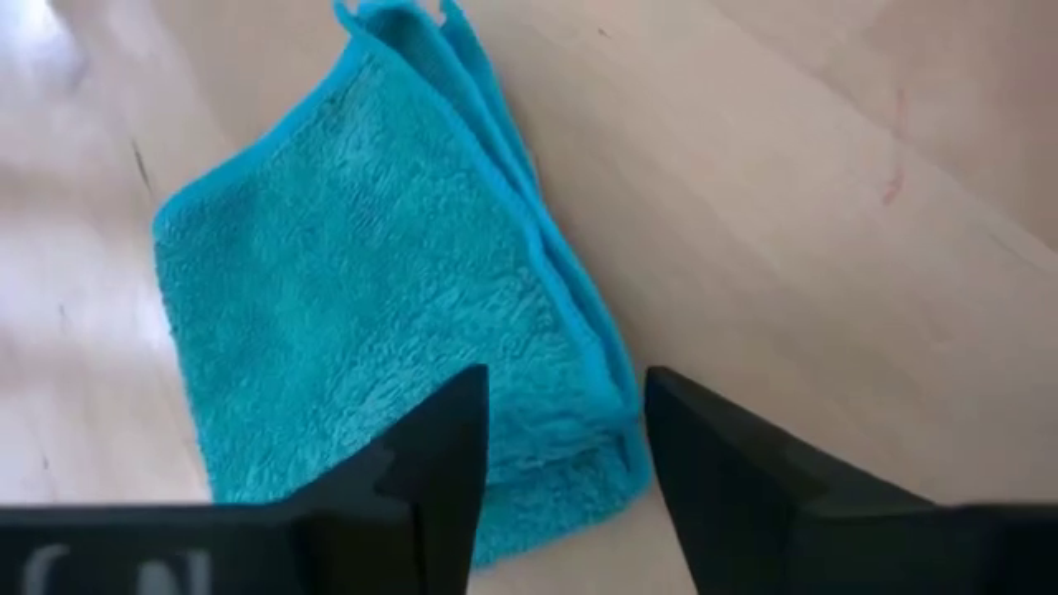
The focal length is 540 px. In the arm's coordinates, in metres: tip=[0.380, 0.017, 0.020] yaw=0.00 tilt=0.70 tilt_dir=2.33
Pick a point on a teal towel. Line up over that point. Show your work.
Teal towel: pixel (369, 266)
Where the gripper would land: (599, 388)
Error right in the image ≈ -0.071 m
Error up in the image ≈ 0.033 m
Image right, in the arm's axes = (cos(yaw), sin(yaw)) = (cos(0.00), sin(0.00)) = (1.000, 0.000)
Image up, in the arm's axes = (-sin(yaw), cos(yaw)) = (0.000, 1.000)
Move = error right × image right + error up × image up = -0.071 × (1.000, 0.000) + 0.033 × (0.000, 1.000) = (-0.071, 0.033) m
Goal = tip + move = (0.380, 0.017) + (-0.071, 0.033) = (0.309, 0.050) m
Distance to move = √((-0.071)² + 0.033²) = 0.078 m
Already lined up (within 0.02 m)? 0.078 ≥ 0.02, so no
